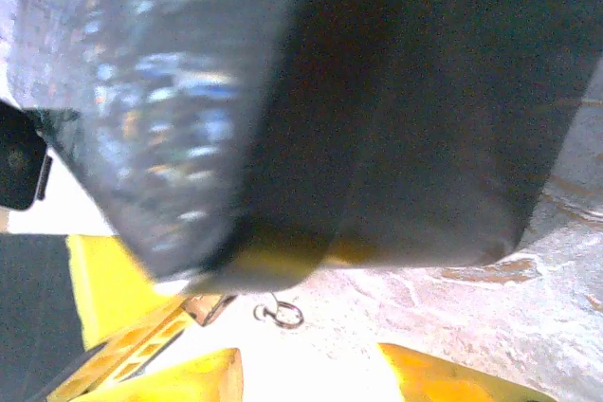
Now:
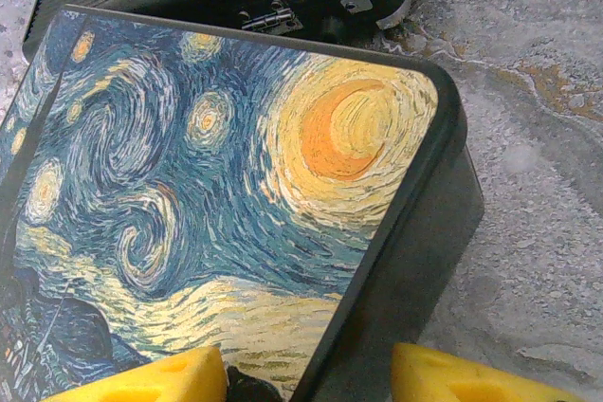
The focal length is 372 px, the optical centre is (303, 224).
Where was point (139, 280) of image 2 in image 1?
out of view
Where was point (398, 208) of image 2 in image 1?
moved
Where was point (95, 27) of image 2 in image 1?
out of view
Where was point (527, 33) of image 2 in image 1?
out of view
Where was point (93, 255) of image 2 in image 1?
out of view
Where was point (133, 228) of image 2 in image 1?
out of view
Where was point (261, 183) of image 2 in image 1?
out of view
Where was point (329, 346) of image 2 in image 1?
moved
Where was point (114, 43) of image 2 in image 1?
out of view
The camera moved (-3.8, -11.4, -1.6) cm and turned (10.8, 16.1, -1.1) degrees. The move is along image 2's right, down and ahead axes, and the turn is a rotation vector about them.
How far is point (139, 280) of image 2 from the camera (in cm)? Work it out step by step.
Match in image 1: out of view, so can't triangulate
Depth by eye ≈ 11.6 cm
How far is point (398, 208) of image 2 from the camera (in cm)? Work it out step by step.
Match in image 1: it moved, so can't triangulate
Depth by eye ≈ 8.4 cm
